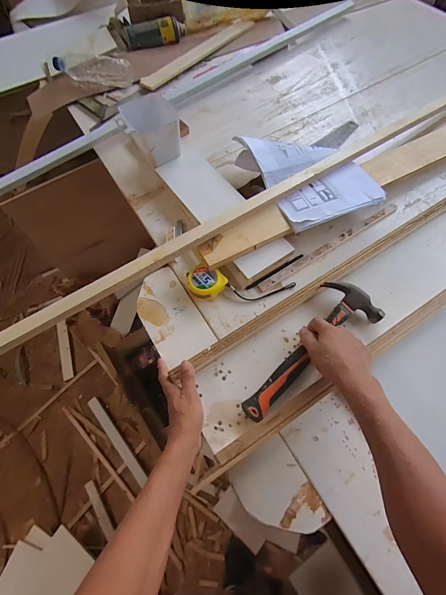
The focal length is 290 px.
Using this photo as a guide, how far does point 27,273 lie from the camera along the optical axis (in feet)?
5.463

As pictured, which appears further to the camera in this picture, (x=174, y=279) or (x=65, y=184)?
(x=65, y=184)

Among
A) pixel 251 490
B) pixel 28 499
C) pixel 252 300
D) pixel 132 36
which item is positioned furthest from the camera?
pixel 28 499

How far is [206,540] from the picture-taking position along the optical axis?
1.024m

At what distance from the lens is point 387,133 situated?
668 millimetres

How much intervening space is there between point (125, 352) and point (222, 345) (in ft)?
1.691

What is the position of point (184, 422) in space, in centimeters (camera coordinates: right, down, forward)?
(-5.5, 17.6, 41.3)

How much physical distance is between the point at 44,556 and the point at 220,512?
0.582 meters

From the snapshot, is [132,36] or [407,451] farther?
[132,36]

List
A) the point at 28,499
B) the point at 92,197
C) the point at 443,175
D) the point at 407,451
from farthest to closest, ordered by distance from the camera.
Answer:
the point at 92,197 > the point at 28,499 > the point at 443,175 > the point at 407,451

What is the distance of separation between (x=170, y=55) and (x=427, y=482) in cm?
118.7

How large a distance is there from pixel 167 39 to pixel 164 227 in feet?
2.289

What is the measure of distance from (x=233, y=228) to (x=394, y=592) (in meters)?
0.572

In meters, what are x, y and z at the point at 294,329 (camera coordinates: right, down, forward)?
(0.123, 0.055, 0.509)

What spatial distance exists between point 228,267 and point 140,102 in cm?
42.4

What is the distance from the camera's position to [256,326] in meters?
0.492

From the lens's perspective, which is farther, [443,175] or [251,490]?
[443,175]

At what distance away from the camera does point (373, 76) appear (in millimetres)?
824

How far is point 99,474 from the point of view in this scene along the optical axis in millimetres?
1134

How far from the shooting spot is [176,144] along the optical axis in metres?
0.645

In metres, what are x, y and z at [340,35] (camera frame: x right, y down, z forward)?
(0.366, -0.813, 0.909)

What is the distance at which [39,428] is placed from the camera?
49.04 inches

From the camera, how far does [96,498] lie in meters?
1.103
